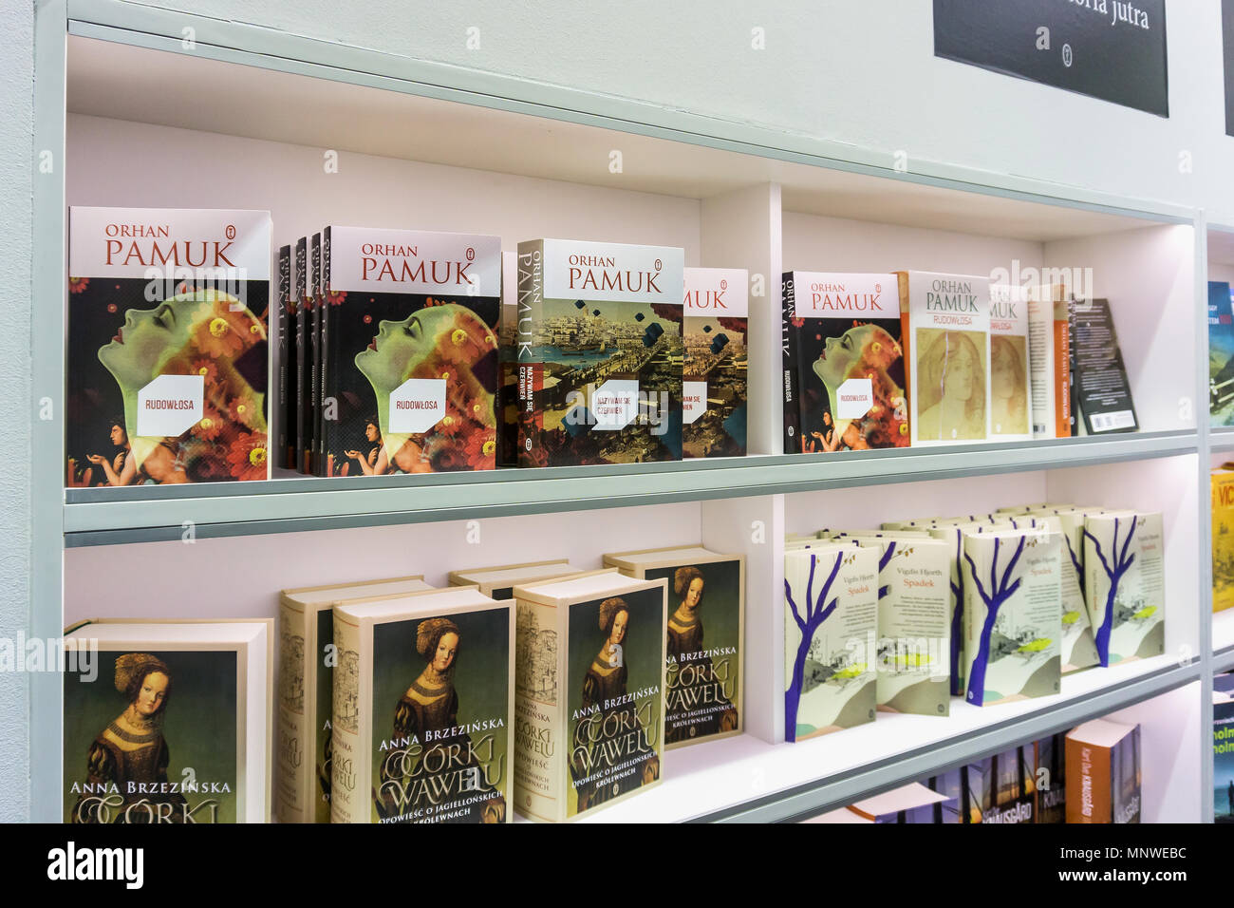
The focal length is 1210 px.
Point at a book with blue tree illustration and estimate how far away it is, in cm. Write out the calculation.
Position in the image: (831, 639)
Edges: (823, 732), (835, 545)
Apparent span = √((835 − 823)² + (732 − 545)²) = 187 px
True span ≈ 21.0 cm
Distance = focal length × true span / apparent span = 1210 × 21.0 / 187 = 135.9 cm
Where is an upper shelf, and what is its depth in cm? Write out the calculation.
Position in the image: (556, 492)
Edges: (65, 518), (1196, 448)
Apparent span = √((1196 − 65)² + (518 − 448)²) = 1133 px
True span ≈ 98.0 cm
Distance = focal length × true span / apparent span = 1210 × 98.0 / 1133 = 104.7 cm
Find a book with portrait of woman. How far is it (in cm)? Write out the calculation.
Position in the image: (167, 346)
Edges: (161, 482), (172, 210)
Apparent span = √((172 − 161)² + (482 − 210)²) = 272 px
True span ≈ 21.3 cm
Distance = focal length × true span / apparent span = 1210 × 21.3 / 272 = 94.8 cm
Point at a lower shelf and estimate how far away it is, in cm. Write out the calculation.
Position in the image: (875, 750)
Edges: (588, 820), (1196, 676)
Apparent span = √((1196 − 588)² + (820 − 676)²) = 625 px
True span ≈ 66.5 cm
Distance = focal length × true span / apparent span = 1210 × 66.5 / 625 = 128.7 cm
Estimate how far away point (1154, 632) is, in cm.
164.1
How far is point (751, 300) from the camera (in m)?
1.301
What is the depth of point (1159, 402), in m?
1.656
